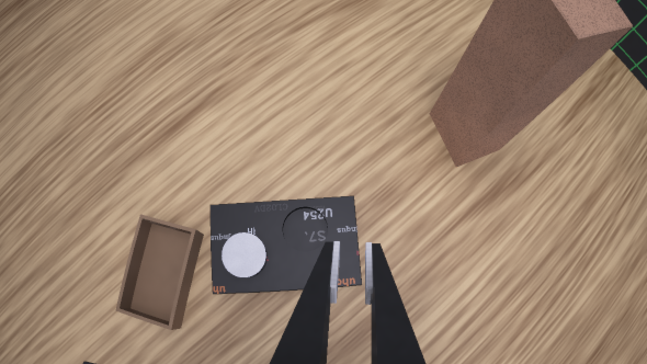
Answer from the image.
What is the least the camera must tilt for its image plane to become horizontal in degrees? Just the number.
16
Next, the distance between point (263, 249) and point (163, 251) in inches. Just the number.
3
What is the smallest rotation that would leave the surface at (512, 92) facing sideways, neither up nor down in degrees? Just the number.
0
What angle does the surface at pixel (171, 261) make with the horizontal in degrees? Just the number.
0
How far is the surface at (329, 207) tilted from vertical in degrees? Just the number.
90
